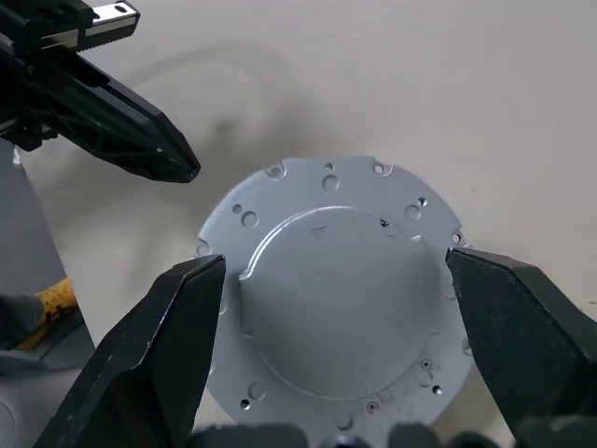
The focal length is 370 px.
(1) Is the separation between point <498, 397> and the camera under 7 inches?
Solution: Yes.
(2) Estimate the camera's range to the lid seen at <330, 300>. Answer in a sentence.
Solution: The lid seen at <330, 300> is at a depth of 9.9 centimeters.
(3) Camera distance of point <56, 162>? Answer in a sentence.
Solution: Measured from the camera, point <56, 162> is 24.3 centimeters away.
